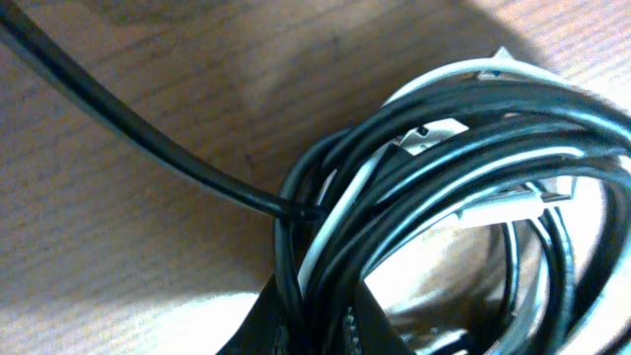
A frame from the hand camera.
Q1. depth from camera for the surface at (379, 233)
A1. 3.1 inches.

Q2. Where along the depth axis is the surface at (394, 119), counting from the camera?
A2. 3.3 inches.

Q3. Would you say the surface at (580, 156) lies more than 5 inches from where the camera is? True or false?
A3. False.

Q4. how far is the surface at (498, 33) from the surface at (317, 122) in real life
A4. 2.4 inches.

